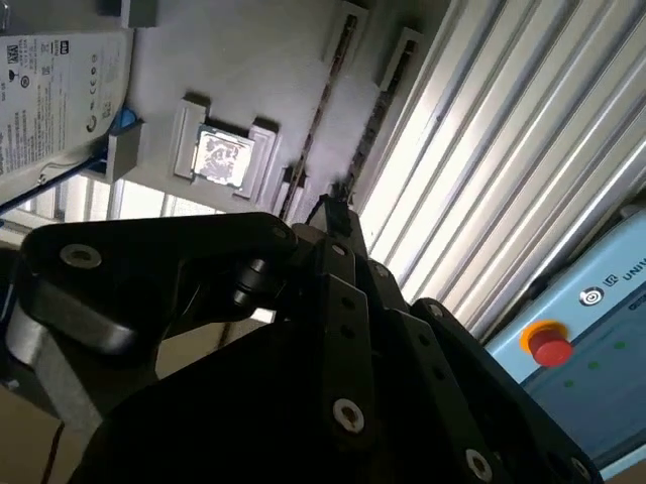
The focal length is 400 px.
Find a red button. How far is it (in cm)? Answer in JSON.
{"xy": [550, 348], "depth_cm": 30.5}
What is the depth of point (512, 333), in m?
0.327
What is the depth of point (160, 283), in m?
0.076
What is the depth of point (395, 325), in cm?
9.5
